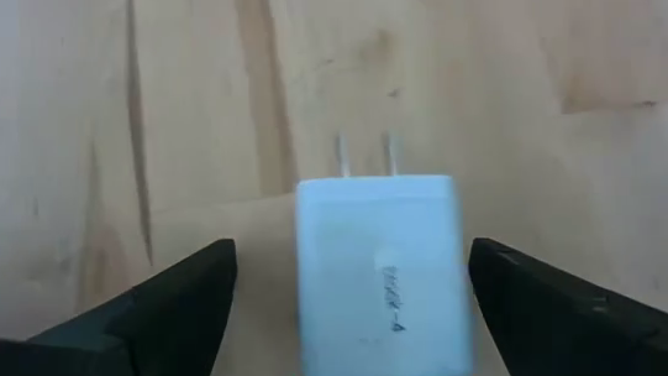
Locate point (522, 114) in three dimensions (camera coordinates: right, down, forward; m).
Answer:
(0.061, -0.024, 0.131)

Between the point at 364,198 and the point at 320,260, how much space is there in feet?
0.057

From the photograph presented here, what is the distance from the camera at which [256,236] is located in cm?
11.4

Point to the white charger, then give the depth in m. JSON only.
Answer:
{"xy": [383, 277], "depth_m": 0.089}

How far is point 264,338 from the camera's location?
109 mm

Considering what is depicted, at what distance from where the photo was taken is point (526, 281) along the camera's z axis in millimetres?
83

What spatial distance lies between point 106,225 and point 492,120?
0.120 metres

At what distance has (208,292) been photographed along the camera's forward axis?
84 mm

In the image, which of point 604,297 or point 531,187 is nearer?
point 604,297

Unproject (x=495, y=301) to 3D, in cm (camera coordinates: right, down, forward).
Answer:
(3.8, 2.6, 9.5)

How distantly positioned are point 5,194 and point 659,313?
0.154m

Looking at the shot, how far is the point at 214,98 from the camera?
4.75 inches

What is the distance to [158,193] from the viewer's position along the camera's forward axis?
11.3 centimetres

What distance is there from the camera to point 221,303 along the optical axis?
0.305 ft

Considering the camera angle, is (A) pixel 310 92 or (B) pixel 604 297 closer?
(B) pixel 604 297

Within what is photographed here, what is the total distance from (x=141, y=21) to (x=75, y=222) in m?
0.065

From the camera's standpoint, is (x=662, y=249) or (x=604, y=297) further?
(x=662, y=249)

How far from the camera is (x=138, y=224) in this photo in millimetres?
111
